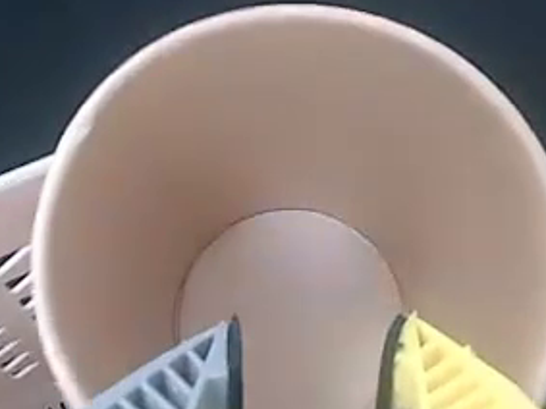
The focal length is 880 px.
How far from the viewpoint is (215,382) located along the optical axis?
115 millimetres

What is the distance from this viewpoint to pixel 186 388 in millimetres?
112

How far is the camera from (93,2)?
13.60 inches

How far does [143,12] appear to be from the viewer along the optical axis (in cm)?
34.5

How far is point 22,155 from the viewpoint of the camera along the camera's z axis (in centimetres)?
32.5
